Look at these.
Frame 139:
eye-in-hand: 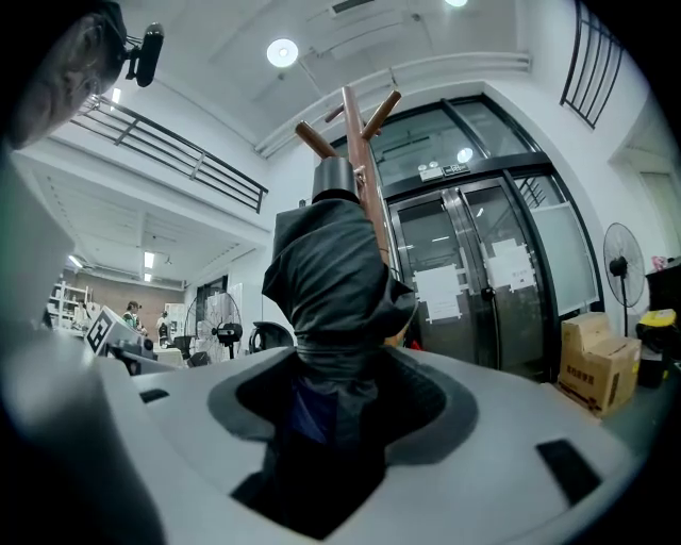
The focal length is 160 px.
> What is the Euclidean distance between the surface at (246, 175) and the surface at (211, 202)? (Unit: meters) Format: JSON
{"estimate_m": 1.10}
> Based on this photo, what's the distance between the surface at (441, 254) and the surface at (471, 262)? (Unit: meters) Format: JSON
{"estimate_m": 0.33}
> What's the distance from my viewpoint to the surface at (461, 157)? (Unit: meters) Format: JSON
{"estimate_m": 1.64}
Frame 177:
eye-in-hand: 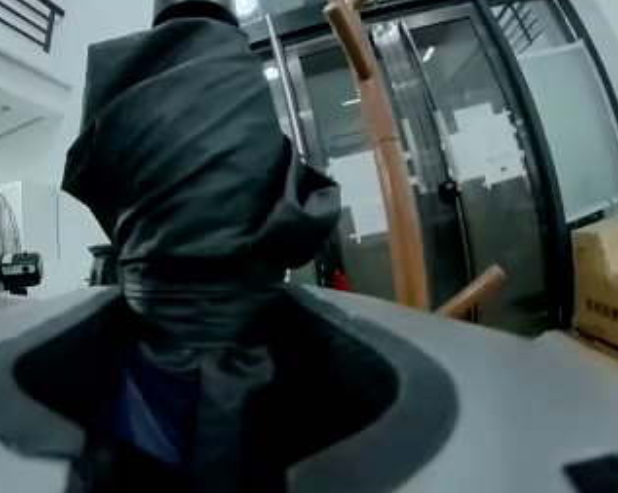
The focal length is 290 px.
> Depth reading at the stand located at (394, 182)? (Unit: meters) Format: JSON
{"estimate_m": 0.32}
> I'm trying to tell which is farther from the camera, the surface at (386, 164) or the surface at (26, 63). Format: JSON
{"estimate": "surface at (26, 63)"}
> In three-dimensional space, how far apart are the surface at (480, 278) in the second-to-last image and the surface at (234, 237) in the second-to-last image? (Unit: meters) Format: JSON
{"estimate_m": 3.17}
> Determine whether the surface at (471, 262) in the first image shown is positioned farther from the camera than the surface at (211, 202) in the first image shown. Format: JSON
{"estimate": false}
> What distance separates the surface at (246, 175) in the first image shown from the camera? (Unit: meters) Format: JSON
{"estimate_m": 2.44}
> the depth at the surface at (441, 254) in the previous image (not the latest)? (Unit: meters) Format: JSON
{"estimate_m": 1.57}
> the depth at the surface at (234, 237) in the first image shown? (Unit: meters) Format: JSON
{"estimate_m": 2.15}
